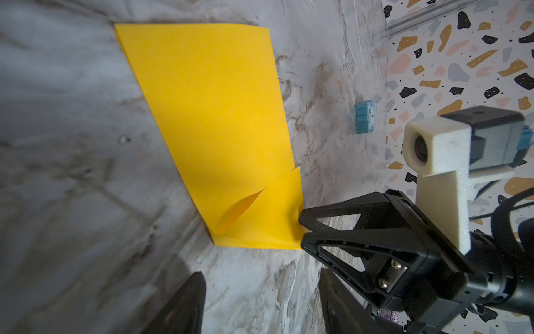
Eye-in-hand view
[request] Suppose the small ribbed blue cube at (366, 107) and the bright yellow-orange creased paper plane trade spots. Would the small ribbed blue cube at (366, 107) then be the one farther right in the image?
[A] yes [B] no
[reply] [B]
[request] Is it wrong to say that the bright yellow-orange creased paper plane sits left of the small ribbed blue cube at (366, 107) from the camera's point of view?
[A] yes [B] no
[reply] [B]
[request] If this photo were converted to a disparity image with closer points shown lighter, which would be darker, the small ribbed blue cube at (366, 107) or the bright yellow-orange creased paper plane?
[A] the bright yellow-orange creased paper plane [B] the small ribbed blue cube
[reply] [B]
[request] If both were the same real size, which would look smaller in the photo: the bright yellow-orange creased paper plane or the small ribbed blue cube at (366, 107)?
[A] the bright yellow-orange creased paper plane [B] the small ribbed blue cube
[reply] [B]
